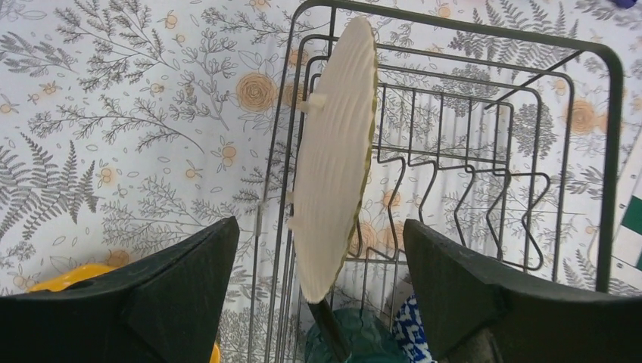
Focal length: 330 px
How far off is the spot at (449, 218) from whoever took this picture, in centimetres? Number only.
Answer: 34.6
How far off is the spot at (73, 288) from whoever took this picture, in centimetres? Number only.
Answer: 7.2
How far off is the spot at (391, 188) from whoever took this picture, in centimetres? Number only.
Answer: 33.9
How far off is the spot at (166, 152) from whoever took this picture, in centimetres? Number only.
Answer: 31.6
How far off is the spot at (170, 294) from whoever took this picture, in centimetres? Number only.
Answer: 8.4
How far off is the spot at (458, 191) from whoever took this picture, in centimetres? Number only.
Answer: 34.7
